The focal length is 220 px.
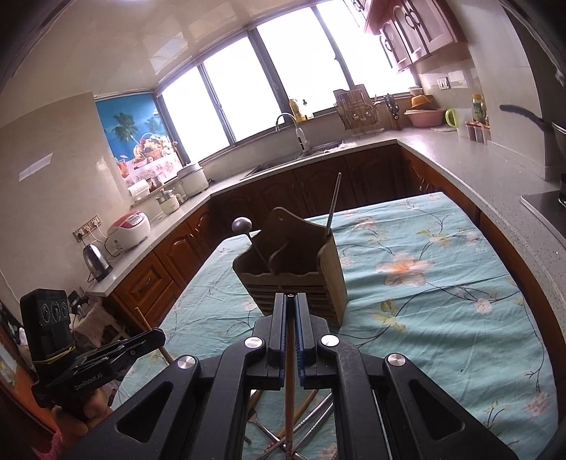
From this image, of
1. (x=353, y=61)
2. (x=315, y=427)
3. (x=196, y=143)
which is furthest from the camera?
(x=196, y=143)

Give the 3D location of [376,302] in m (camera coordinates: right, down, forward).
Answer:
(0.136, 0.091, 0.301)

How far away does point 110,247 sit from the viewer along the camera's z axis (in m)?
1.131

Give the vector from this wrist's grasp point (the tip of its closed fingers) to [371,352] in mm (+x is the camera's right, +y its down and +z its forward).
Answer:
(107, 105, 109)

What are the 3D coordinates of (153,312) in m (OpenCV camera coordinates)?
(-0.689, 0.364, 0.930)

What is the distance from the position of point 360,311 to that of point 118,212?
1734 millimetres

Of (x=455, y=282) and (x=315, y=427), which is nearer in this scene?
(x=315, y=427)

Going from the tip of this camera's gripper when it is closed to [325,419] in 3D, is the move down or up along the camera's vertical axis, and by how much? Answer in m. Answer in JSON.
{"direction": "down", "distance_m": 0.165}

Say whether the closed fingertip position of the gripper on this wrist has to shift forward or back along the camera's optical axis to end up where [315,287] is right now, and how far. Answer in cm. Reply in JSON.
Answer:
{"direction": "forward", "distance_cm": 13.5}

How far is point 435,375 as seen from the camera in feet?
0.556

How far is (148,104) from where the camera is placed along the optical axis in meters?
1.605

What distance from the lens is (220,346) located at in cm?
33.6

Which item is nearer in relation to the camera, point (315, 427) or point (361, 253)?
point (315, 427)

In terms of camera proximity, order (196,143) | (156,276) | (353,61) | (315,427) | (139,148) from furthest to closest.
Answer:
(196,143)
(139,148)
(353,61)
(156,276)
(315,427)

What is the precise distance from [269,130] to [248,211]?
0.800 metres

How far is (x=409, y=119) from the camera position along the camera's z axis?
1.194 m

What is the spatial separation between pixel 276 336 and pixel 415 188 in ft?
3.636

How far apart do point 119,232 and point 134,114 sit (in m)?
1.341

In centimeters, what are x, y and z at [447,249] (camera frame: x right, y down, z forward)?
(29.3, 1.3, 31.9)

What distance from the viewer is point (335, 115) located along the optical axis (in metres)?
1.404

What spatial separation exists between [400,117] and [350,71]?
58.2 centimetres

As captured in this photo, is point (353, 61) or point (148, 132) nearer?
point (353, 61)

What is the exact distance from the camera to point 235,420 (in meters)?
0.043

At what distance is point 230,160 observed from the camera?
185.1 centimetres

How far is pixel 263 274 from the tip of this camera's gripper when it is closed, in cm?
16.3

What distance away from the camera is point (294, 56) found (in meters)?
1.330

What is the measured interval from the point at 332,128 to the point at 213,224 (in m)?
1.141
